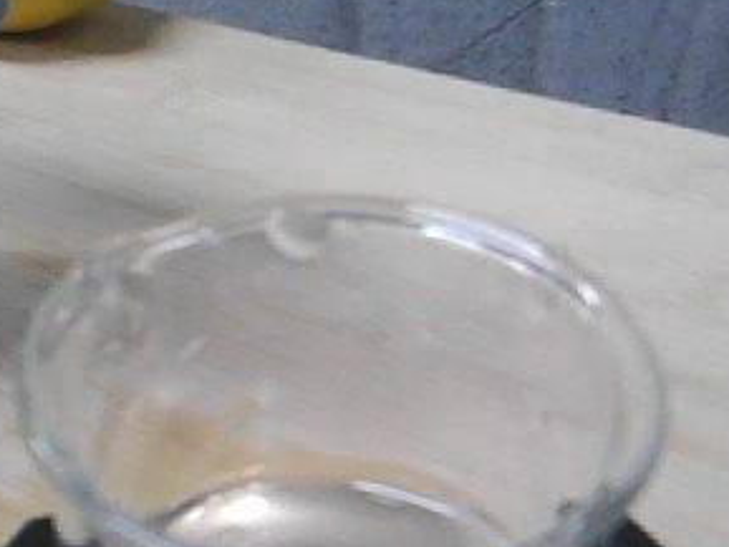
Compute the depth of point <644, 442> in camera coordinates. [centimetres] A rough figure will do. 17 cm
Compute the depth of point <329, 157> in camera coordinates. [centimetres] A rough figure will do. 28 cm
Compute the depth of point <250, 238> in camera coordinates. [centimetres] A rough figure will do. 12 cm
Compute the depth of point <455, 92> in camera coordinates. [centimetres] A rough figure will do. 31 cm
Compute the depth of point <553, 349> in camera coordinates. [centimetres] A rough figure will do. 12 cm
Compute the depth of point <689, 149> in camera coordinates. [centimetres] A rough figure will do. 28 cm
